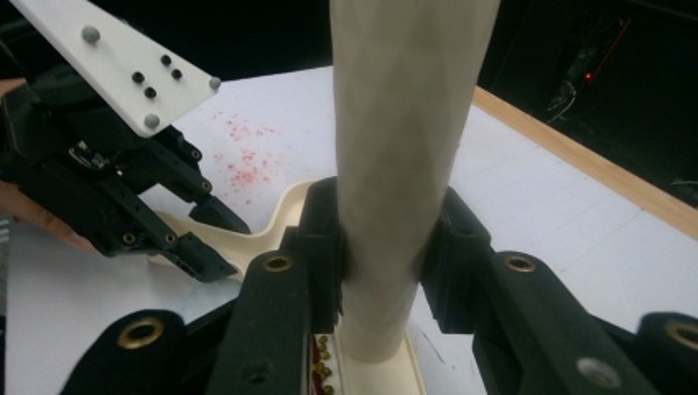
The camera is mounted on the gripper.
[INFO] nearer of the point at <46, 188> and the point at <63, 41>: the point at <63, 41>
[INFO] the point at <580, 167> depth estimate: 43.5 cm
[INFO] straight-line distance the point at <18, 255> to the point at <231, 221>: 13.7 cm
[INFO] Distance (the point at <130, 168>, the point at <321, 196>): 17.3 cm
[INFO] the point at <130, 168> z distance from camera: 21.5 cm
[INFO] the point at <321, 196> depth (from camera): 9.6 cm
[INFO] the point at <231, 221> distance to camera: 25.0 cm
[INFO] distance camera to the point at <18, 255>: 23.3 cm
